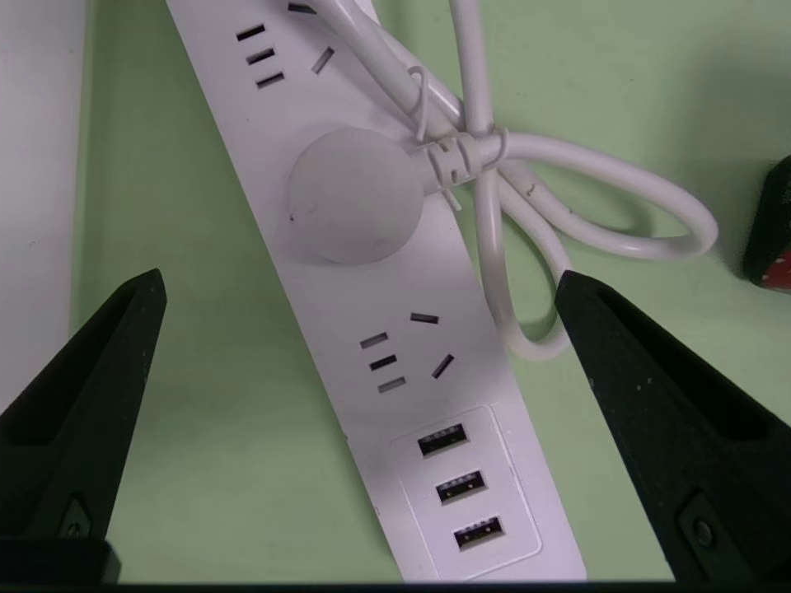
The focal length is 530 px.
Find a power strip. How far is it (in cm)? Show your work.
Pixel: (367, 272)
Edges: (297, 321), (655, 174)
Apparent size = √((655 - 297)² + (321 - 174)²) = 387 px
Real size ≈ 11.0 cm
Distance from the camera = focal length × real size / apparent size = 530 × 11.0 / 387 = 15.1 cm
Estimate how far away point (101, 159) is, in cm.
16.9
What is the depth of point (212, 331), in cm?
17.2
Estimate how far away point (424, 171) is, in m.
0.132
